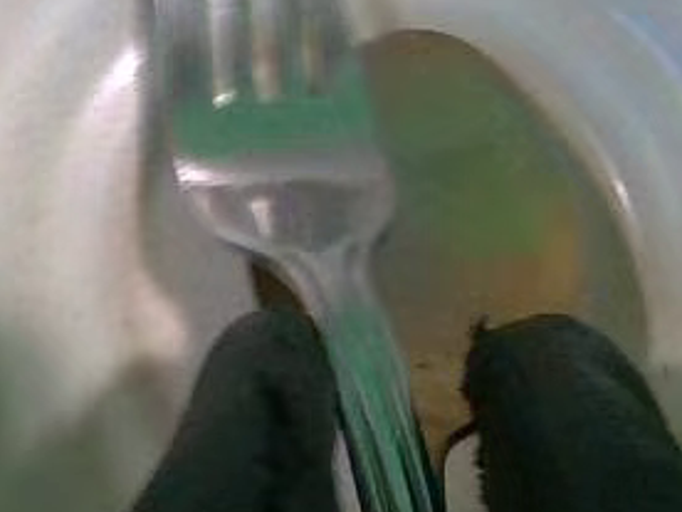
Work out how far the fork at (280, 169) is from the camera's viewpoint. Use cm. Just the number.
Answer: 12.8
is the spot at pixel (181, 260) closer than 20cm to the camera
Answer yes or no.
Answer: Yes.
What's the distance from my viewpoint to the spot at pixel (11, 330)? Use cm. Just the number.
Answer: 12.3
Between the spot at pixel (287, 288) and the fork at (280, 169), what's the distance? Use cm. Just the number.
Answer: 1.7
